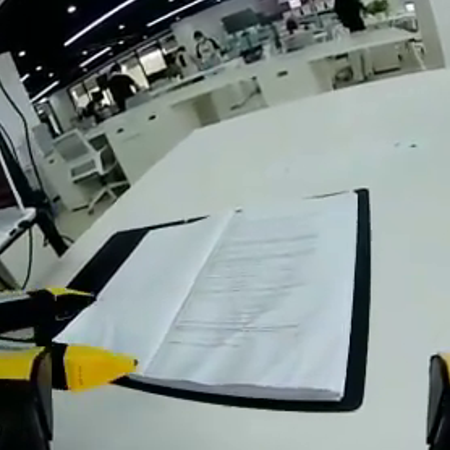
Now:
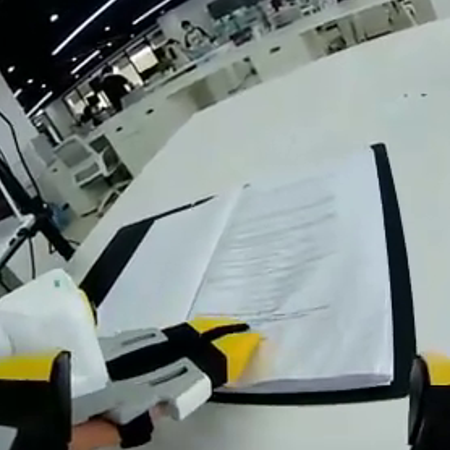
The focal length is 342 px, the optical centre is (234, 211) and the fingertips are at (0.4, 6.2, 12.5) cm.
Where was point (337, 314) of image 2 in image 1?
[303, 334]
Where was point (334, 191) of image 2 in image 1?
[317, 229]
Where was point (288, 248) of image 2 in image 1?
[269, 273]
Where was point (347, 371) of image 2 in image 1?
[304, 384]
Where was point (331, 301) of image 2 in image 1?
[299, 323]
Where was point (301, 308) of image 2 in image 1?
[273, 324]
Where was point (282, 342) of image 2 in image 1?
[252, 352]
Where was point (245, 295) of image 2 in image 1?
[225, 307]
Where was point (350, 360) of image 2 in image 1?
[308, 375]
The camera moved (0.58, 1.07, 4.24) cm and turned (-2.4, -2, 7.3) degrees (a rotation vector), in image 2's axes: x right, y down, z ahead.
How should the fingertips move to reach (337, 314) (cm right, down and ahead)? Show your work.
In image 1: (303, 334)
Lens distortion: too large to triangulate
Depth by eye ≈ 22.7 cm
Right of the camera ≈ 7.3 cm
Down from the camera ≈ 7.3 cm
From the fingertips = (right, down, depth) - fingertips = (7.3, 7.3, 22.7) - (0.4, 6.2, 12.5) = (6.9, 1.1, 10.2) cm
If I closed now, would that point be between the fingertips? no
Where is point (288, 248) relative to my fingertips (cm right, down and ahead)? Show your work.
In image 1: (269, 273)
Lens distortion: small
With the camera's turn undone = (269, 273) rotated by (2.4, 2, -7.3) degrees = (288, 253)
Disparity in y = 253 - 248 = 5 px, too small to triangulate
Depth by eye ≈ 31.5 cm
Right of the camera = (x - centre x) · depth / focal length = (288 - 234) · 31.5 / 342 = 5.0 cm
Down from the camera = (y - centre y) · depth / focal length = (248 - 211) · 31.5 / 342 = 3.4 cm
From the fingertips = (right, down, depth) - fingertips = (5.0, 3.4, 31.5) - (0.4, 6.2, 12.5) = (4.6, -2.8, 19.0) cm
If I closed now, would that point be between the fingertips? no
